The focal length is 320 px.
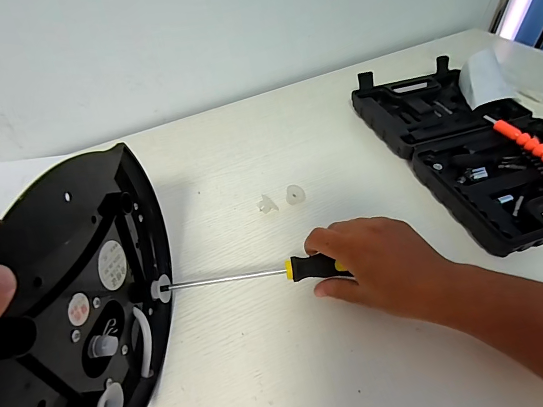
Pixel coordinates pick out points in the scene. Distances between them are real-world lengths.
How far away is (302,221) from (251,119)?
251mm

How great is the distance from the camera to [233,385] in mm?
268

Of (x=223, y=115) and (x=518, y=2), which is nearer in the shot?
(x=223, y=115)

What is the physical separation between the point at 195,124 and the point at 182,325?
0.361 meters

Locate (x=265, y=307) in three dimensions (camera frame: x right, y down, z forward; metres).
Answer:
(-0.006, 0.101, 0.312)

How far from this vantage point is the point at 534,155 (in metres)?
0.390

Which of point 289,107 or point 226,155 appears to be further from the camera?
point 289,107

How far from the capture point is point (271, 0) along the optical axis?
0.885 m

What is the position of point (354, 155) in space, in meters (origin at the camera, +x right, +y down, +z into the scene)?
(0.123, -0.070, 0.474)

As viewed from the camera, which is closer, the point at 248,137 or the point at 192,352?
the point at 192,352

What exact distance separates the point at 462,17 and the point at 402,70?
262 mm

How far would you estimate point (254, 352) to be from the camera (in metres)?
0.285

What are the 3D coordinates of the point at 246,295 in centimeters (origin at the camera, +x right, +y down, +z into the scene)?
(-2.5, 9.2, 32.3)

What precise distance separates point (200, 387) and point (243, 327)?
0.060 metres

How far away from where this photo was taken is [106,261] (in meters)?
0.248

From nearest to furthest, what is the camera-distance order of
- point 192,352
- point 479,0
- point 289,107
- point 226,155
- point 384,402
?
1. point 384,402
2. point 192,352
3. point 226,155
4. point 289,107
5. point 479,0

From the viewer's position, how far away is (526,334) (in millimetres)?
211

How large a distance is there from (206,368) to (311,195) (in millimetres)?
231

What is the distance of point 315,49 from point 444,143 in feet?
2.097

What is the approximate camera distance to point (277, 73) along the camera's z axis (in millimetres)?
973

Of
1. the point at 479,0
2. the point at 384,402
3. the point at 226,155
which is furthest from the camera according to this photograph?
the point at 479,0

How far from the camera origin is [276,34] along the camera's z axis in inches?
36.22

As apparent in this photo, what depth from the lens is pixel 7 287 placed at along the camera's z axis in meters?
0.131
